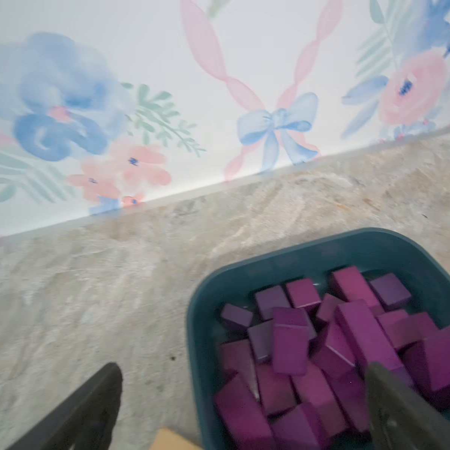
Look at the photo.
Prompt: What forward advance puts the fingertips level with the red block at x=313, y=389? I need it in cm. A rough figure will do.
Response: 8

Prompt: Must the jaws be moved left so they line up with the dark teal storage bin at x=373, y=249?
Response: no

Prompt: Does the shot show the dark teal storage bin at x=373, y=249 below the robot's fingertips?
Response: no

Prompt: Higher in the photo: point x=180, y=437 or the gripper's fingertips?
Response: the gripper's fingertips

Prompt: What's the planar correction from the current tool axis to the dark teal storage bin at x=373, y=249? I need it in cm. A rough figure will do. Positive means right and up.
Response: (15, -6)

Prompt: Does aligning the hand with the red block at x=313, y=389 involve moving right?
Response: yes

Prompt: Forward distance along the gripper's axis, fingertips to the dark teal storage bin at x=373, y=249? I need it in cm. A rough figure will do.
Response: 18

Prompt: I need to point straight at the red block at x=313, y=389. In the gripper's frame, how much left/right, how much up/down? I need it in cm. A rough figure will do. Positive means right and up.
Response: (6, -13)

